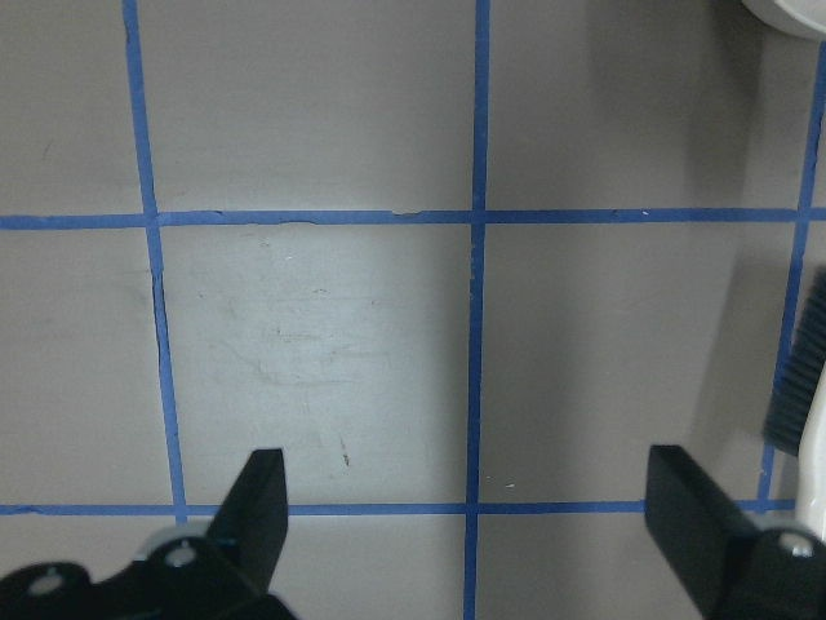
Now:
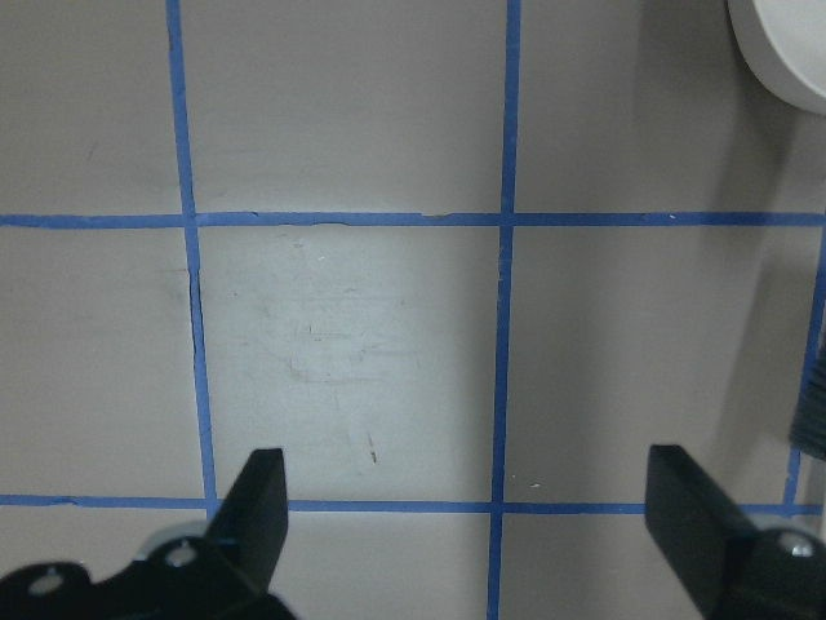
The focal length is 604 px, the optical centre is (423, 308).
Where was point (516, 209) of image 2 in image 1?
[488, 207]
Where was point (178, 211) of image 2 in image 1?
[139, 210]
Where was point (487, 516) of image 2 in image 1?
[462, 517]
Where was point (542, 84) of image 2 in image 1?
[512, 78]
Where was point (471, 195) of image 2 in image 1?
[442, 192]
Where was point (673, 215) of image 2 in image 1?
[645, 211]
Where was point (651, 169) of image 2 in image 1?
[623, 165]
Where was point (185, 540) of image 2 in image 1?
on the gripper
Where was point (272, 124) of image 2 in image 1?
[236, 120]
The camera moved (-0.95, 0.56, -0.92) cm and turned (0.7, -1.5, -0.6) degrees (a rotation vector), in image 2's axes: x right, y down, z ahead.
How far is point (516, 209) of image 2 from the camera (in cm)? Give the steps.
Same point in image 1: (488, 207)
Lens distortion: small
Without the rotation = (488, 207) rotated by (-0.7, 1.5, 0.6) degrees = (505, 215)
Shift in x = 505 - 516 = -11 px
Pixels from centre = 505 - 423 = 82 px
Depth = (focal length * move right - pixels from centre * move ahead) / shift = (604 * (-0.95) - 82 * (-0.92)) / (-11) = (-573.8 - (-75.44)) / (-11) = -498.36 / (-11) = 45.3 cm
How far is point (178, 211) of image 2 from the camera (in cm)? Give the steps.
Same point in image 1: (139, 210)
Lens distortion: small
Without the rotation = (139, 210) rotated by (-0.7, 1.5, 0.6) degrees = (160, 216)
Shift in x = 160 - 178 = -18 px
Pixels from centre = 160 - 423 = -263 px
Depth = (focal length * move right - pixels from centre * move ahead) / shift = (604 * (-0.95) - (-263) * (-0.92)) / (-18) = (-573.8 - 241.96) / (-18) = -815.76 / (-18) = 45.3 cm
